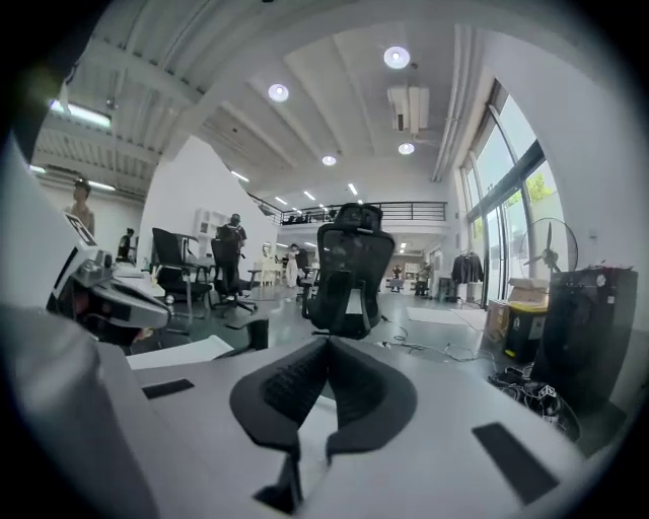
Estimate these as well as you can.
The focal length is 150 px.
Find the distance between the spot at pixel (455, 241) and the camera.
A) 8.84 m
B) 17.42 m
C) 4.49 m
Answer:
C
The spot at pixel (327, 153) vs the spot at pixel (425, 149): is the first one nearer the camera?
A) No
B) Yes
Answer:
A
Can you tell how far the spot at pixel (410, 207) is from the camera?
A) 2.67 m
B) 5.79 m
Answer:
B
